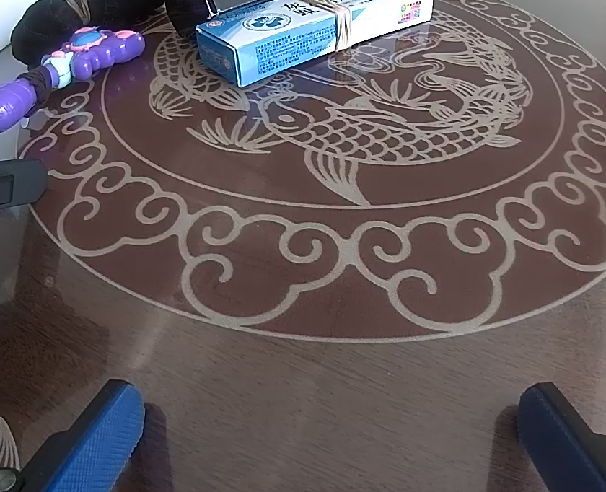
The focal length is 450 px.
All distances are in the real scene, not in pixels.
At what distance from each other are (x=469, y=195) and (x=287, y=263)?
73mm

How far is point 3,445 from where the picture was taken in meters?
0.105

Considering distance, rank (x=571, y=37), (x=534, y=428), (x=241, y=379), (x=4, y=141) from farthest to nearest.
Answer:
(x=571, y=37) > (x=4, y=141) > (x=241, y=379) > (x=534, y=428)

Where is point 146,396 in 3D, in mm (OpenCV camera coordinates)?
(-45, 42, 116)

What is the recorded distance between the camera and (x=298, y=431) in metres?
0.109

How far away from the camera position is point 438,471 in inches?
3.93

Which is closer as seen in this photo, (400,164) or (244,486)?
(244,486)

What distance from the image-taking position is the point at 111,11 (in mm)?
240

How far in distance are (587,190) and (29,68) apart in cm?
33.7

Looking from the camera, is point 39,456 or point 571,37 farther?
point 571,37

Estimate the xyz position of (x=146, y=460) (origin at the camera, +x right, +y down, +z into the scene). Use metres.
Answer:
(-0.043, 0.057, 0.105)

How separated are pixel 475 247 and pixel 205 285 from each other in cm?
9.0

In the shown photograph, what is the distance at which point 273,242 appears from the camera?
0.147 meters

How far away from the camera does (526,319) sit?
4.91 inches

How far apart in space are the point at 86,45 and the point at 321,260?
191 millimetres

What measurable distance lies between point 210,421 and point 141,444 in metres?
0.021

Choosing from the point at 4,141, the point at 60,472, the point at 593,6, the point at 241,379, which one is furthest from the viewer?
the point at 593,6

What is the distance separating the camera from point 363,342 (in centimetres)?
12.4

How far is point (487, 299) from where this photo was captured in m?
0.130

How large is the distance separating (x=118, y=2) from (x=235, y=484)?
27.7cm

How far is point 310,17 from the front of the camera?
202 millimetres

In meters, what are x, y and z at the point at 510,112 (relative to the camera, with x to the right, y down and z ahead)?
(0.098, -0.065, 0.190)
